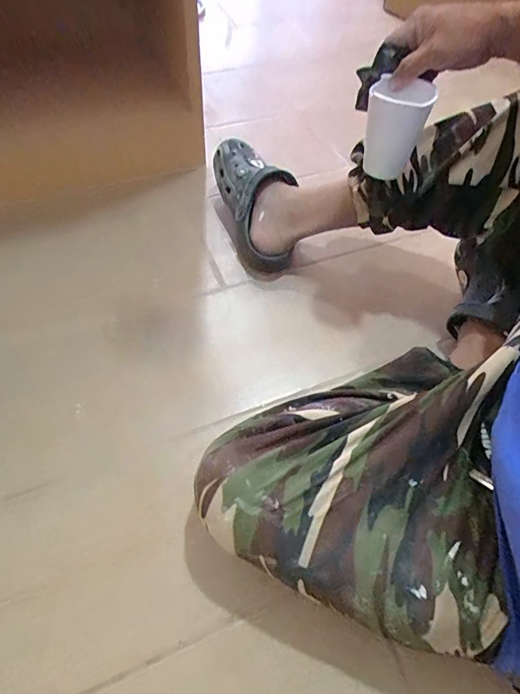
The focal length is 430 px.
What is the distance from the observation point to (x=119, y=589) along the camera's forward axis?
1.438ft

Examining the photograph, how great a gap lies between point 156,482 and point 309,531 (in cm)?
21.6

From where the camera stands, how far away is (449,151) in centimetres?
52.3

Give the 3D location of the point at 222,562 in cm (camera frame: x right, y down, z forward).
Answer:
(-3.9, 22.2, 44.8)

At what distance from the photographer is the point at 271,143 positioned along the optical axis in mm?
1117

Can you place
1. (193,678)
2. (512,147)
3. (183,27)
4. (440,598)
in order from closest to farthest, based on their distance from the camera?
(440,598)
(193,678)
(512,147)
(183,27)

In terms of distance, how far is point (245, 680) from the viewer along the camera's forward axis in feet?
1.321

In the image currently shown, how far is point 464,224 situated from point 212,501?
44.4 cm

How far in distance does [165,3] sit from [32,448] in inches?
23.55

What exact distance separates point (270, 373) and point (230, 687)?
1.112ft

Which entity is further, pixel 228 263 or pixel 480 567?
pixel 228 263

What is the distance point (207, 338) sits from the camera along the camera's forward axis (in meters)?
0.618

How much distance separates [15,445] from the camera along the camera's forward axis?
511 millimetres

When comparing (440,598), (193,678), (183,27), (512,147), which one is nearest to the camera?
(440,598)

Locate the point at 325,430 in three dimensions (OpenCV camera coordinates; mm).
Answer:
(61, 78, 403)

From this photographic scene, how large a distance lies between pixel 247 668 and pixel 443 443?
279 millimetres

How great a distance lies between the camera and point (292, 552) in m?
0.357

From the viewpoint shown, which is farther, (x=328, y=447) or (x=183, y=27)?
(x=183, y=27)

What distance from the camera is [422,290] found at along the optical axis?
664 mm

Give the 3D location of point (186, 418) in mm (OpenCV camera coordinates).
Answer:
(-94, 91, 549)

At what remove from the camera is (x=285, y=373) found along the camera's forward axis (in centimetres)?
58.8

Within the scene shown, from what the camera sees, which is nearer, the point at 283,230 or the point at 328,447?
the point at 328,447

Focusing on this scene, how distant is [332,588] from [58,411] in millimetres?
376
